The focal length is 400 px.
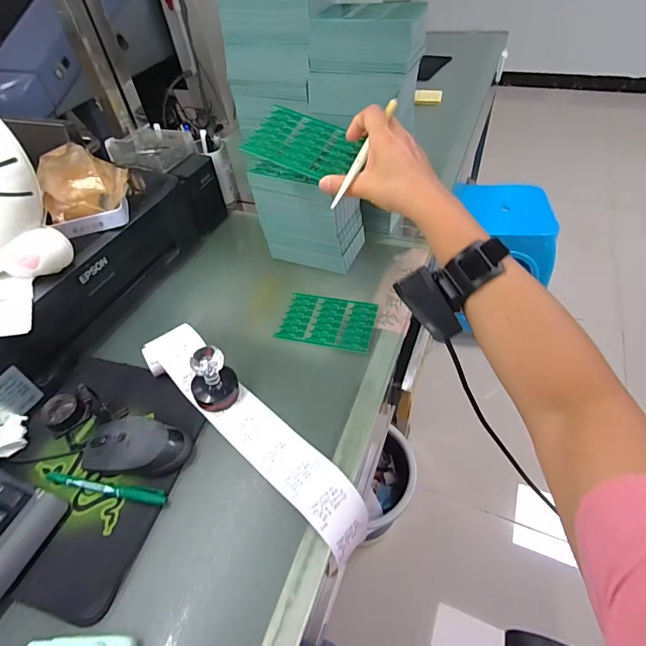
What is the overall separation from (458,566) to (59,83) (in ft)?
6.16

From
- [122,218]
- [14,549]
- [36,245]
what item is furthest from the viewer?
[122,218]

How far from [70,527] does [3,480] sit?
88 millimetres

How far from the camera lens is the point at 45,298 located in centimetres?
46.2

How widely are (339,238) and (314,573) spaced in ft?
1.35

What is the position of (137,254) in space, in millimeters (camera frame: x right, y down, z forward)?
(-264, -97, 574)

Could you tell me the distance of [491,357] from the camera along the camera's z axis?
0.36 metres

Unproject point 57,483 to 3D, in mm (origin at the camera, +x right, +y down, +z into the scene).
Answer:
(-283, 171, 429)

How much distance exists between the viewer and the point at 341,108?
0.56 meters

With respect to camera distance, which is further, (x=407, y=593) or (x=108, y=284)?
(x=407, y=593)

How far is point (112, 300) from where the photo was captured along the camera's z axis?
21.93 inches

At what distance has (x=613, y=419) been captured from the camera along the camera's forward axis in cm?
28.8

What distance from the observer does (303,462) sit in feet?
1.37

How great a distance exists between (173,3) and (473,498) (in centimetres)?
198.3

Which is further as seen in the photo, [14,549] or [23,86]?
[23,86]

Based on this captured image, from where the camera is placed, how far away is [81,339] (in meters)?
0.53

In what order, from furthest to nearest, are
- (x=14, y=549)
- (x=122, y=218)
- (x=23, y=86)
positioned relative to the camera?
(x=23, y=86), (x=122, y=218), (x=14, y=549)

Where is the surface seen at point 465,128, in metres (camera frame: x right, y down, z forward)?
(0.316, -0.433, 0.895)

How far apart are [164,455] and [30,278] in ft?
0.85

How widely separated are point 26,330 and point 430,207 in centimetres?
43.5

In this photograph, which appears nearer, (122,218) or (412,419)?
(122,218)

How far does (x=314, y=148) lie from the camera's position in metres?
0.46

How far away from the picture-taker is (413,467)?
88.4 cm
